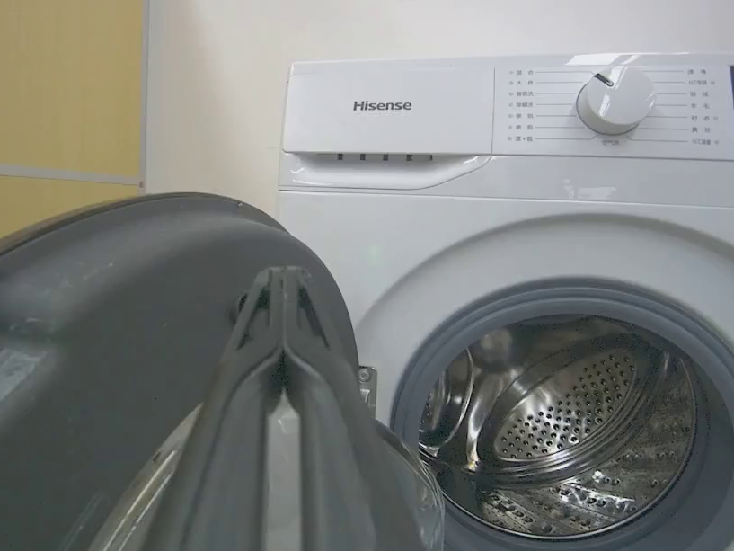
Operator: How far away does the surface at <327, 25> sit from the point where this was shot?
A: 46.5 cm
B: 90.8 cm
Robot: B
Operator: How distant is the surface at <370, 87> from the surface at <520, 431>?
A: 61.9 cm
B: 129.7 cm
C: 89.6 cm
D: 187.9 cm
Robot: A
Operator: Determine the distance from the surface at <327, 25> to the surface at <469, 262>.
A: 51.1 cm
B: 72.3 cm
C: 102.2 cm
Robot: B
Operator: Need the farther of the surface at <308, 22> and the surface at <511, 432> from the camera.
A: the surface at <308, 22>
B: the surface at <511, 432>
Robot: A
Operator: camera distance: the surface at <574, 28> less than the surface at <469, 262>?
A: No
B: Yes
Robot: A
